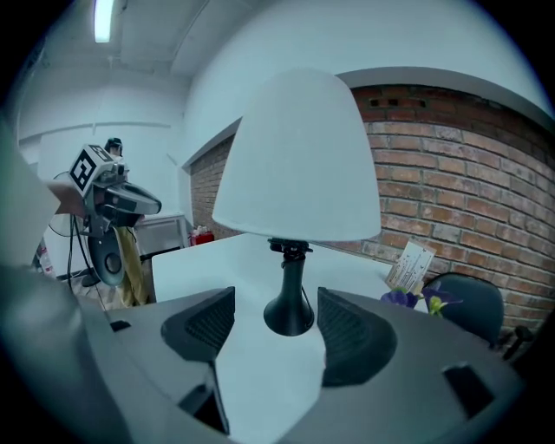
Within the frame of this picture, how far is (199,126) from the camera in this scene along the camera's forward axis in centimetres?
103.5

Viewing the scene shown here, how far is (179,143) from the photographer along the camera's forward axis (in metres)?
1.594

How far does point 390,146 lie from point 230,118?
88.5 centimetres

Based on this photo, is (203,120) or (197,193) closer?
(203,120)

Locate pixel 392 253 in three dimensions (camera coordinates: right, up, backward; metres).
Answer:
(0.426, -0.119, -0.391)

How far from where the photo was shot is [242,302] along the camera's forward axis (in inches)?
10.11

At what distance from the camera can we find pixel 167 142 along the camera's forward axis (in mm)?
1474

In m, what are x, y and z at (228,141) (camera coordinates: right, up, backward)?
(-0.421, 0.679, -0.974)

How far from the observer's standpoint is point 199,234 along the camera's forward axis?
1272mm

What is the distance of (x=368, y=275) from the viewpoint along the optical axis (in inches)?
13.65

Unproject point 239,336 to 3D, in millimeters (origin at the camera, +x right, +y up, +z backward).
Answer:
(-65, -195, -176)

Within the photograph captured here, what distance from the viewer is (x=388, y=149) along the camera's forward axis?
35.3cm

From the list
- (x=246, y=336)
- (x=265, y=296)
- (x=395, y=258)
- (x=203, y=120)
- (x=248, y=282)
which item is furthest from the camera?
(x=203, y=120)

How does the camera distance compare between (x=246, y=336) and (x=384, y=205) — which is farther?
(x=384, y=205)

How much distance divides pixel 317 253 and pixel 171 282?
1.678ft

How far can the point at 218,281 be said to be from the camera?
1.053ft

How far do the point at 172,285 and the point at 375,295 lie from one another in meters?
0.531

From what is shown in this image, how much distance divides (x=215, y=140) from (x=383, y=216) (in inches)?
48.23

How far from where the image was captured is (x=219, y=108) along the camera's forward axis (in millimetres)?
767

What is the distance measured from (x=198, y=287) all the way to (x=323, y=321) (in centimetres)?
33.4

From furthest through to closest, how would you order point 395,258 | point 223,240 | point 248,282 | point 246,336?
point 223,240, point 395,258, point 248,282, point 246,336

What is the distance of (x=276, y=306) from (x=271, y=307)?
1.6 cm

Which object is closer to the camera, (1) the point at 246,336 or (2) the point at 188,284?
(1) the point at 246,336
